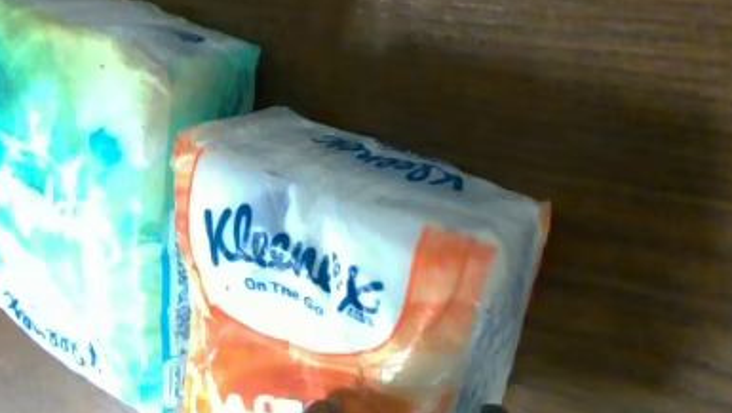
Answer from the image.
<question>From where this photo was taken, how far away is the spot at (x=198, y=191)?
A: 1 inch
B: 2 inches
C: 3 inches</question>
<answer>C</answer>
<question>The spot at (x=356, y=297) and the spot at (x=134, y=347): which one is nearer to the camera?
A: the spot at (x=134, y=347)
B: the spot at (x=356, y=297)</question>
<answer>B</answer>
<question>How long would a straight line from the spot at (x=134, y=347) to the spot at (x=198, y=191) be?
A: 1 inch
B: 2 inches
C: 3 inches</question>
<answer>B</answer>
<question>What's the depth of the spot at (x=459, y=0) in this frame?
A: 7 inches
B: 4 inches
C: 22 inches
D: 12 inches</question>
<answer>B</answer>
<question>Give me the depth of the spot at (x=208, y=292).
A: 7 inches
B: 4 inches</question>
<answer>B</answer>
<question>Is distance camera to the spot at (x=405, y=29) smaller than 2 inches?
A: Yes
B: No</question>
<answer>B</answer>
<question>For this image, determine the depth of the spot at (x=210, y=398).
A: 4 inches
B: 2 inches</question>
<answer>A</answer>
